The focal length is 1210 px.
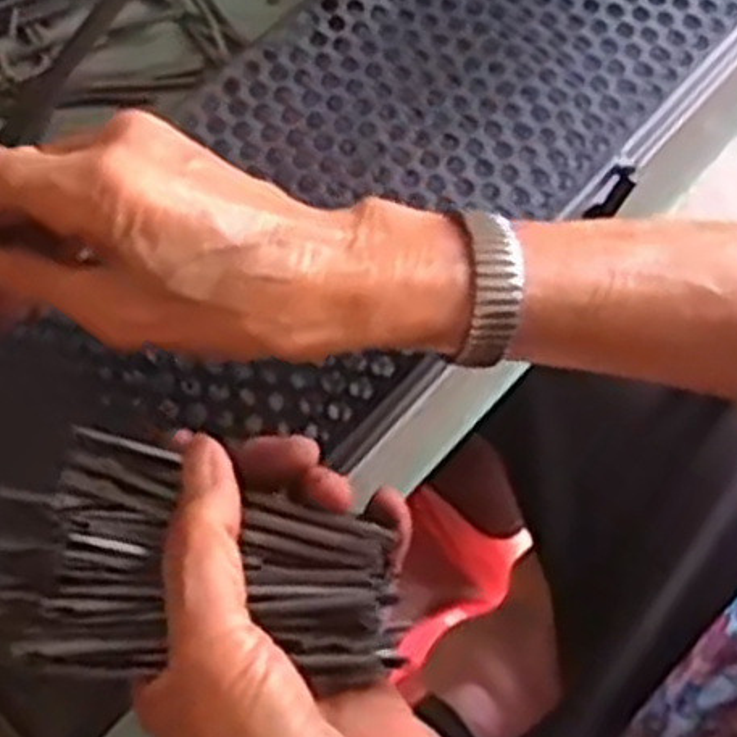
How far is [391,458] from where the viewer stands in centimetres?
53.1

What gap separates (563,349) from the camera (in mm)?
401

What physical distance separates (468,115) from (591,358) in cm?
13.0

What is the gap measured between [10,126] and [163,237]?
24.0cm

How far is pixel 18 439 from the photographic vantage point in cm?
42.5

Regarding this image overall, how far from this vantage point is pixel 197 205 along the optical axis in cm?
35.2

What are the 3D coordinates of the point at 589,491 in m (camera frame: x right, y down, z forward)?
(0.109, 0.059, 0.637)

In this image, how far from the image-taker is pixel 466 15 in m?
0.51

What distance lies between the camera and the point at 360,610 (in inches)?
14.25

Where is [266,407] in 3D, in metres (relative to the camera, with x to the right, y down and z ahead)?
(-0.038, 0.013, 0.456)

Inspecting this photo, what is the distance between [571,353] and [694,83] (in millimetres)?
175

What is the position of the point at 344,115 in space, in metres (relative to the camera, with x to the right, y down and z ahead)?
(-0.010, -0.103, 0.485)

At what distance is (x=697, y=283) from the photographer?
1.306ft

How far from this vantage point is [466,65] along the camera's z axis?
498 millimetres

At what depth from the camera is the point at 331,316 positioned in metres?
0.37
